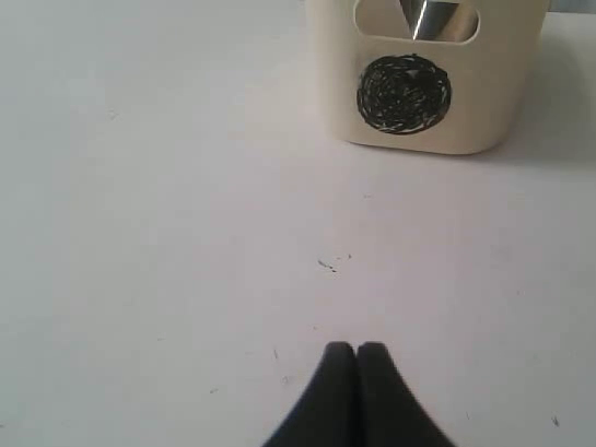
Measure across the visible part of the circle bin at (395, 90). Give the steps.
Real size ≈ 14.9 cm
Opposite edges: (318, 77), (526, 77)
Apparent size = 526 - 318 = 208 px
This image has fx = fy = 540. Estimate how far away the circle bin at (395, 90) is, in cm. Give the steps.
Depth = focal length · real size / apparent size = 540 · 14.9 / 208 = 38.7 cm
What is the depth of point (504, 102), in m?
0.39
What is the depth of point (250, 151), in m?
0.43
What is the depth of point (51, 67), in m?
0.53
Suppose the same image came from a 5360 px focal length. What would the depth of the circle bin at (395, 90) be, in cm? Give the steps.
Depth = focal length · real size / apparent size = 5360 · 14.9 / 208 = 384.0 cm
